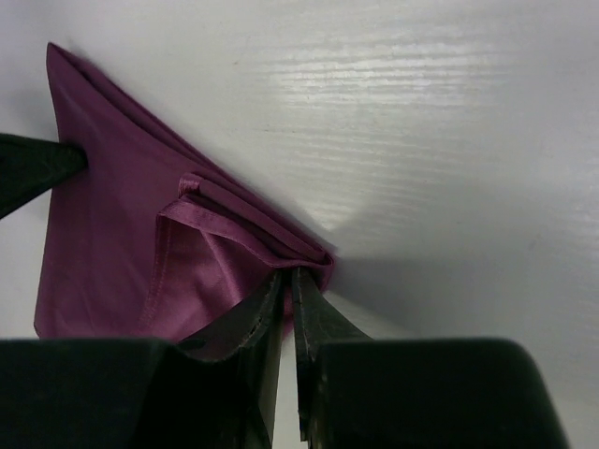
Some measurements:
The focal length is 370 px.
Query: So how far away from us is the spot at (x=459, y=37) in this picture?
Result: 0.098 m
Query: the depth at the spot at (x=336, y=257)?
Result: 0.140 m
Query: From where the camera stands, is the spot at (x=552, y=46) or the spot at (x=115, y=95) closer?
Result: the spot at (x=552, y=46)
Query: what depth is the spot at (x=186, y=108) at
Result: 0.156 m
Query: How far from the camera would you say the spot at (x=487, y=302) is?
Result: 0.116 m
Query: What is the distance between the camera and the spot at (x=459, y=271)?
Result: 0.118 m
